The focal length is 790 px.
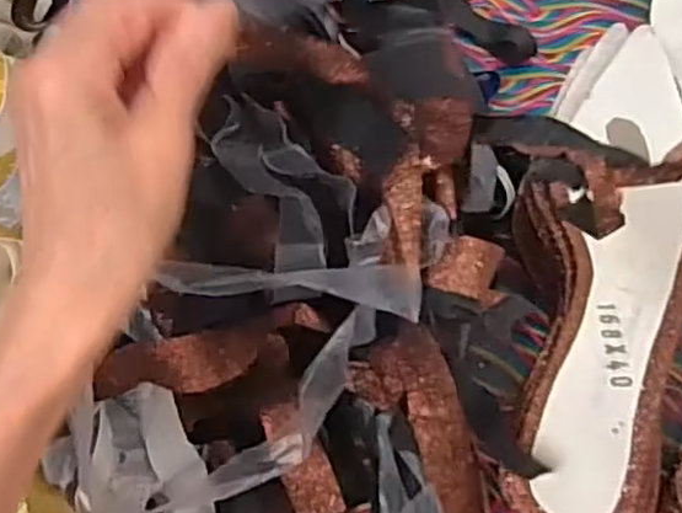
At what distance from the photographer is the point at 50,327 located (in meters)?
0.260

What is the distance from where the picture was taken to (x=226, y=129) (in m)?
0.374

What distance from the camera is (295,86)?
379 mm

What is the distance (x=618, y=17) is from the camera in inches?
24.02

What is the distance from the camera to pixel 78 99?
0.812 feet

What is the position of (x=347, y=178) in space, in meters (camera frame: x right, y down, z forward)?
(0.002, -0.037, 0.365)

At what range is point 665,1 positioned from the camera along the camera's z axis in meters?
0.607

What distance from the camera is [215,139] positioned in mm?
373

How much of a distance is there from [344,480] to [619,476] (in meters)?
0.137

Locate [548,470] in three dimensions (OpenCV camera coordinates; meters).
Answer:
(0.091, 0.091, 0.381)

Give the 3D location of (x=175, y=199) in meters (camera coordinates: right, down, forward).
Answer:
(-0.058, -0.021, 0.270)

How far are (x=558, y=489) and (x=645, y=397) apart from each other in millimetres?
58

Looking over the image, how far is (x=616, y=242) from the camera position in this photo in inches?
16.83

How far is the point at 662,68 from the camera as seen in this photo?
0.426 metres
